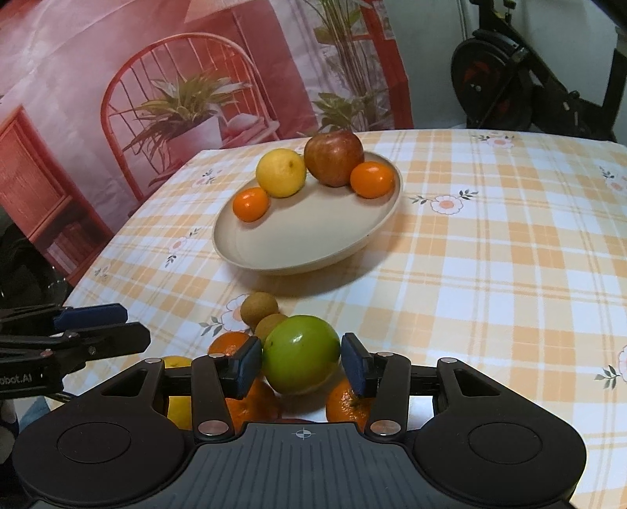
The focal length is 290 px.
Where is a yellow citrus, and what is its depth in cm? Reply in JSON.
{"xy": [280, 172], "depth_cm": 29.8}
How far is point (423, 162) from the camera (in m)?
0.304
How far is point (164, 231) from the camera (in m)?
0.407
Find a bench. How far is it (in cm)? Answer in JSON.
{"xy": [510, 255], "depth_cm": 18.5}
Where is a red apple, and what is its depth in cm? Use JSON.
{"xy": [334, 157], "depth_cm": 27.6}
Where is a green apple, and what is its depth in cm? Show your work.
Location: (301, 354)
Edges: (299, 314), (303, 394)
Size in pixels = √((303 - 299)² + (394 - 314)²) = 80 px
Physical size ≈ 3.9 cm
Distance = focal length × physical size / size in pixels = 290 × 3.9 / 80 = 14.1 cm
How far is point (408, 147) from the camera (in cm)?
33.8
